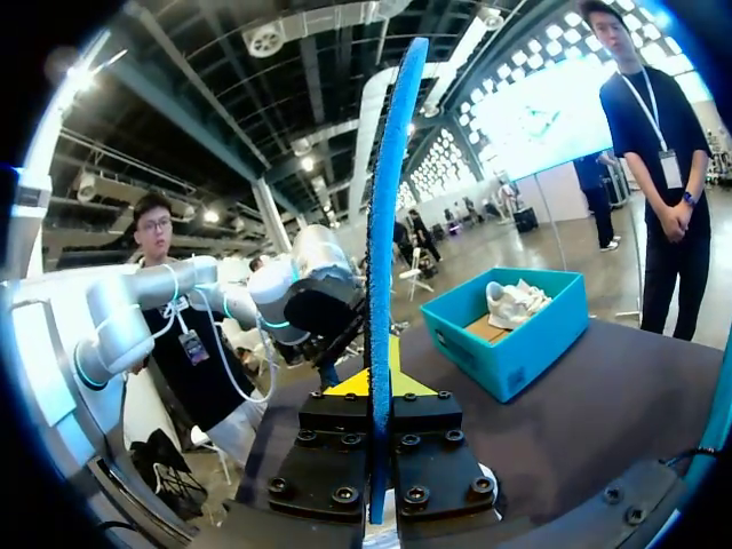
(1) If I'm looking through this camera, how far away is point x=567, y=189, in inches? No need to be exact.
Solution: 153 in
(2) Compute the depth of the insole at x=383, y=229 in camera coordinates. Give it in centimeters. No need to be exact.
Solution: 7 cm
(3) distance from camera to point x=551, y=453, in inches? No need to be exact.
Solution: 9 in
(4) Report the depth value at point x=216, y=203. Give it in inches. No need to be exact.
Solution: 214 in
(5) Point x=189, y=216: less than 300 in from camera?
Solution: Yes
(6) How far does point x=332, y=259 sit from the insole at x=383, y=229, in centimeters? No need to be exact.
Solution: 34 cm
